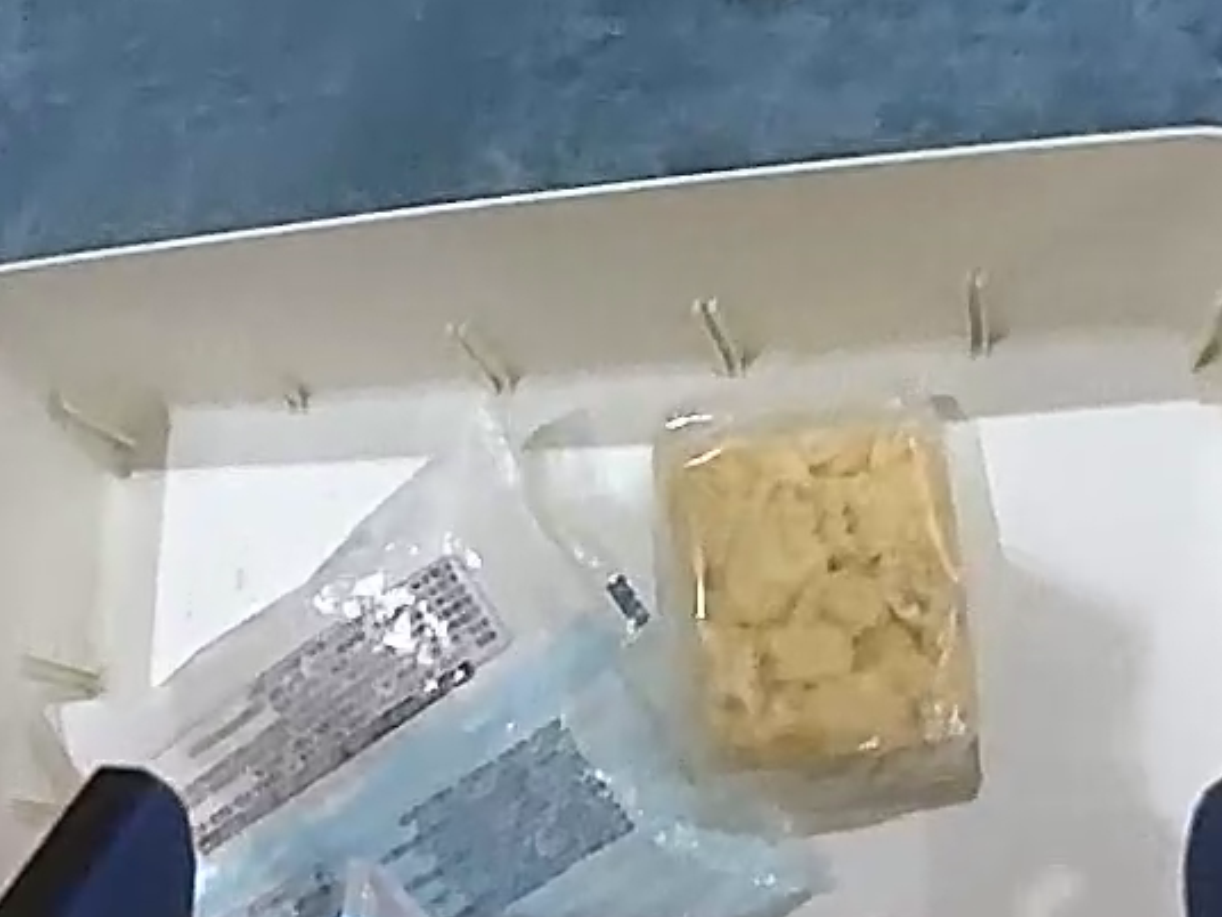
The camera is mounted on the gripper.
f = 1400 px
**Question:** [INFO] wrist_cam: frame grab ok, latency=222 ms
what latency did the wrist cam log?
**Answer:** 222 ms

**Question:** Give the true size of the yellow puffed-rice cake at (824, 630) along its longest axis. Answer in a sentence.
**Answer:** The longest visible dimension of the yellow puffed-rice cake at (824, 630) is 3.5 in.

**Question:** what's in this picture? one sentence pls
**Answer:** A wrapped yellowish block of food and some clear and bluish plastic packets with printed text sit in a white plastic tray on a blue surface.

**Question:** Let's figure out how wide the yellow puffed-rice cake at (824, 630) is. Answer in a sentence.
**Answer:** The yellow puffed-rice cake at (824, 630) has a width of 2.4 in.

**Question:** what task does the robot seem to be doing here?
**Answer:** Probably picking or placing packaged items in a tray

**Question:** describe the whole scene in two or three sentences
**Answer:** A white or cream plastic tray with short ribs along its inner walls sits on a mottled blue surface. Inside it are a yellowish, lumpy block in clear wrap and, to its left, clear and bluish plastic packets with dark printing. Dark gripper tips show at the lower left and right edges.

